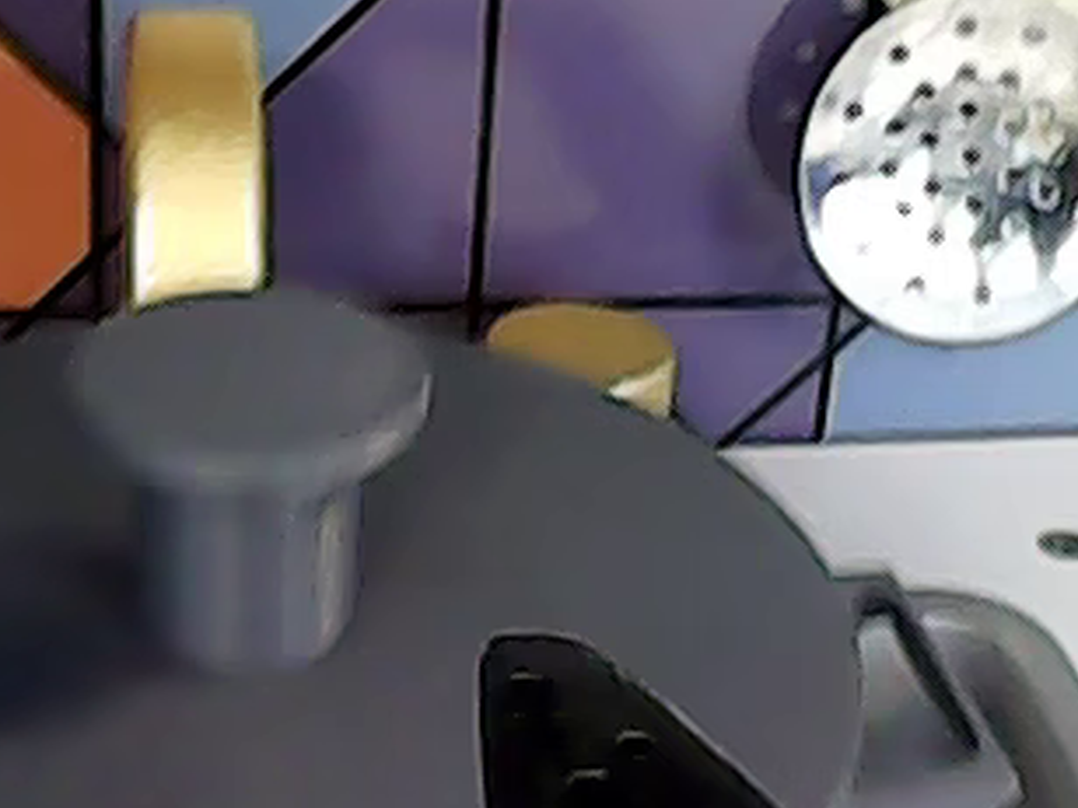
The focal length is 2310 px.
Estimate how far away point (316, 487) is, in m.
0.168
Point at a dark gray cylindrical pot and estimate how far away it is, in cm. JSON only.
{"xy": [897, 697], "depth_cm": 20.6}
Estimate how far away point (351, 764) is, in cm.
17.3
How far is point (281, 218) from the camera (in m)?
0.356
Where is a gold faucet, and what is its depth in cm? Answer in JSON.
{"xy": [197, 159], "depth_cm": 26.6}
